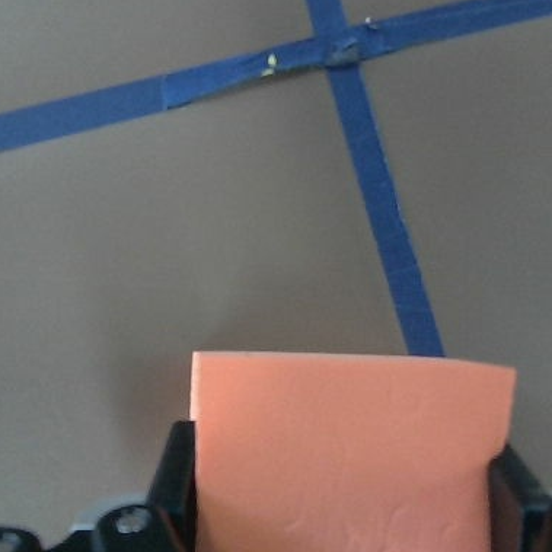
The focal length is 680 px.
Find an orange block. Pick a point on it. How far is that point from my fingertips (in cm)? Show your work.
Where the fingertips would meet: at (333, 460), depth ≈ 15.9 cm
Orange block: at (341, 468), depth ≈ 13.2 cm
Ahead = object depth - fingertip depth = 13.2 - 15.9 = -2.7 cm
Right of the fingertips ≈ 0.0 cm
Down from the fingertips ≈ -0.5 cm
Total distance = √(ahead² + right² + down²) = √((-2.7)² + 0.0² + (-0.5)²) = 2.7 cm
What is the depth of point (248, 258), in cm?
18.6
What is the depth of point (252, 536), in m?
0.131
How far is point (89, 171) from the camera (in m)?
0.181
